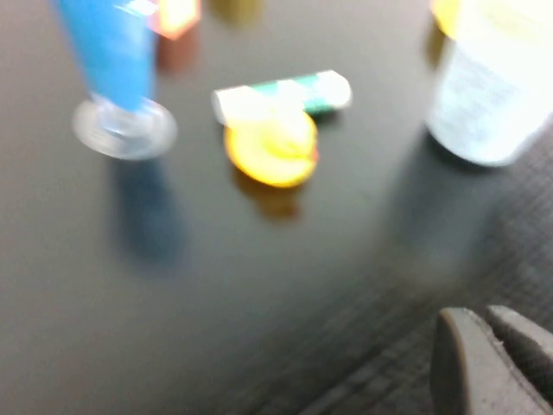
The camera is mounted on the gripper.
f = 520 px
**What distance is the spot at x=401, y=161 from the camera at? Answer in mm. Tell me briefly.**
The estimated depth of the spot at x=401, y=161 from the camera is 333 mm.

**How much distance lies between the spot at x=518, y=260 and the spot at x=126, y=175, point to point? Answer in mm. Tell me briefly.**
The spot at x=518, y=260 and the spot at x=126, y=175 sit about 224 mm from each other.

**Work out how far the spot at x=518, y=260 is from the camera's viewpoint. Answer in mm. Tell me briefly.**
The camera is separated from the spot at x=518, y=260 by 293 mm.

**How far away does the spot at x=178, y=106 sit from the point where this was shot? Answer in mm. Tell me briefly.**
Seen from the camera, the spot at x=178, y=106 lies at a depth of 340 mm.

**Judging by depth only, is the spot at x=143, y=202 nearer to the viewer than the spot at x=481, y=351?**
no

